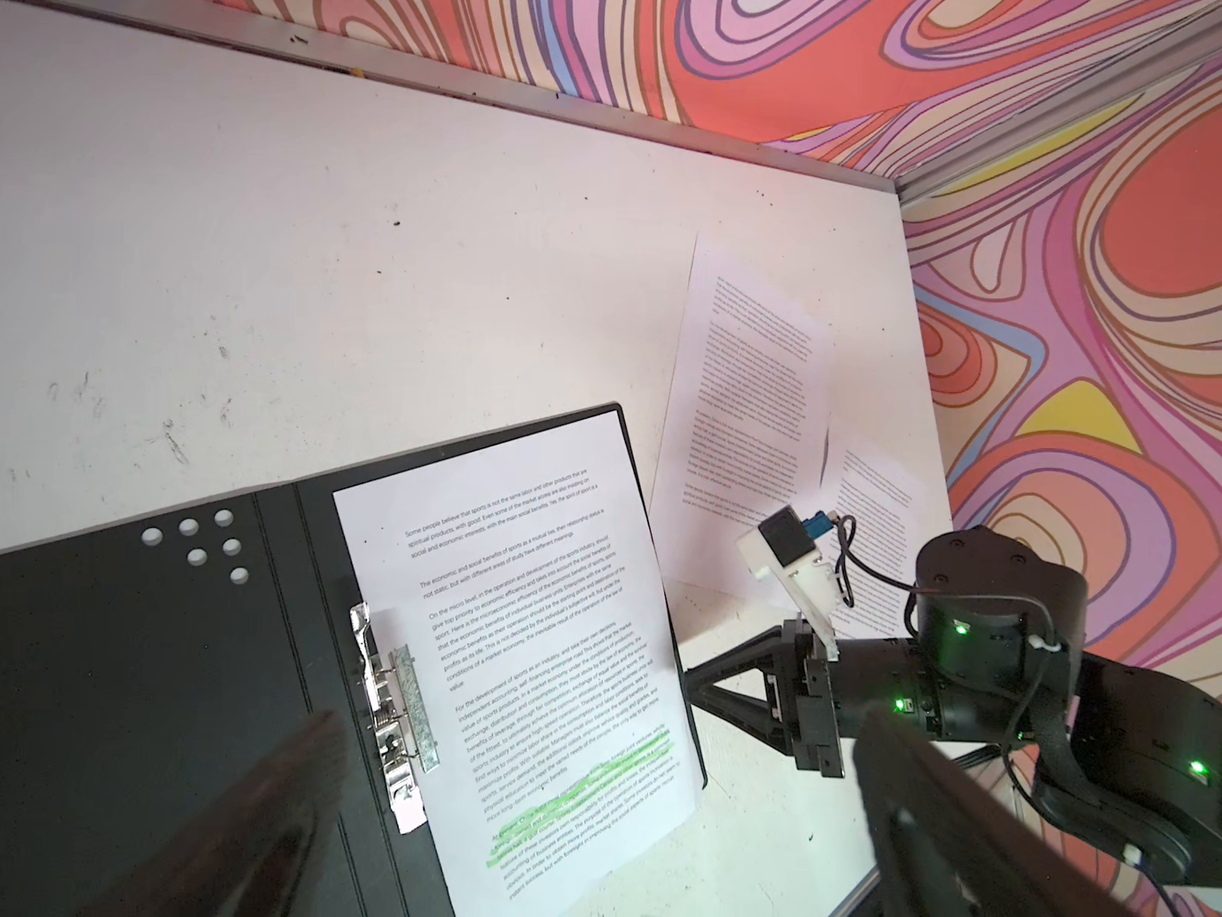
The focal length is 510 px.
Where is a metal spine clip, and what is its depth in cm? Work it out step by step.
Pixel: (383, 689)
Edge pixels: (365, 603), (414, 828)
Size in the image = sqrt((414 - 365)^2 + (828 - 603)^2) = 230 px
Physical size: about 12.9 cm
Distance = focal length * physical size / size in the image = 510 * 12.9 / 230 = 28.6 cm
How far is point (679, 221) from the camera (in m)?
0.471
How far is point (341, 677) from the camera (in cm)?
29.2
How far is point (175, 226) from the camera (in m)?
0.273
